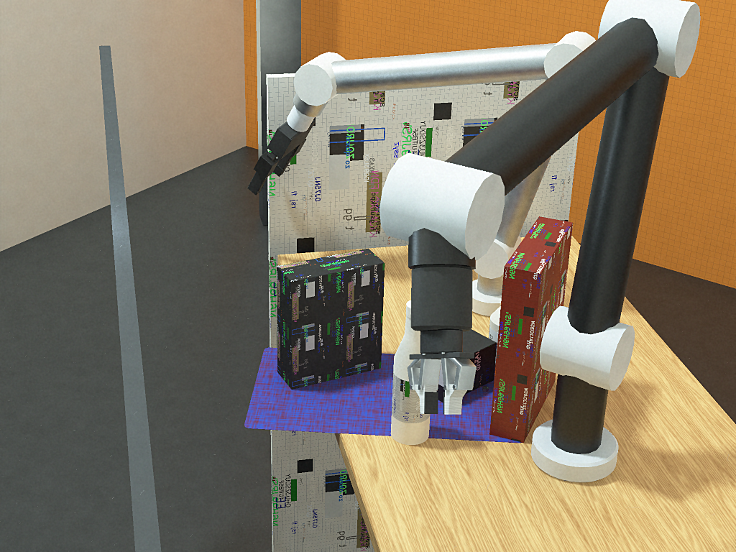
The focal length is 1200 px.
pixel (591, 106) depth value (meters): 1.47
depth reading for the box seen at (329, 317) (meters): 1.95
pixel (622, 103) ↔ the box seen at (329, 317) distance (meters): 0.61
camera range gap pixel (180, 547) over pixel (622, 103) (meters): 1.31
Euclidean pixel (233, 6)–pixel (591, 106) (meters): 3.77
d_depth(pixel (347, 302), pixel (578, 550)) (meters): 0.32
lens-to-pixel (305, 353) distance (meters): 1.96
